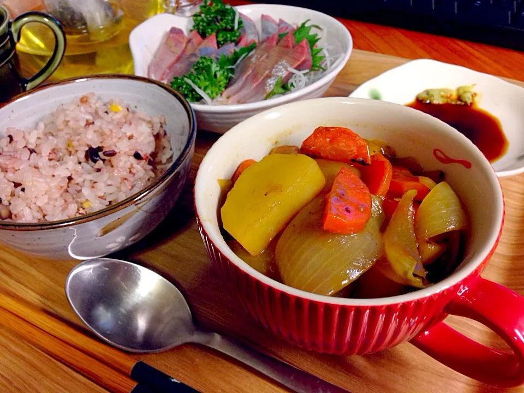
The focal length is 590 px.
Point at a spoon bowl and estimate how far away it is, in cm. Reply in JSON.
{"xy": [129, 305], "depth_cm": 27.8}
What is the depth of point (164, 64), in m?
0.414
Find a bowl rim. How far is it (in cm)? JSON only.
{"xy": [335, 300], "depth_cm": 20.4}
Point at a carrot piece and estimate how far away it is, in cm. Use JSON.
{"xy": [337, 146], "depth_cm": 25.9}
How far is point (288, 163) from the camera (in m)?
0.246
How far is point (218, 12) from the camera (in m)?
0.452
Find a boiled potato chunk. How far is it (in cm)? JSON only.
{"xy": [269, 197], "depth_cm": 23.8}
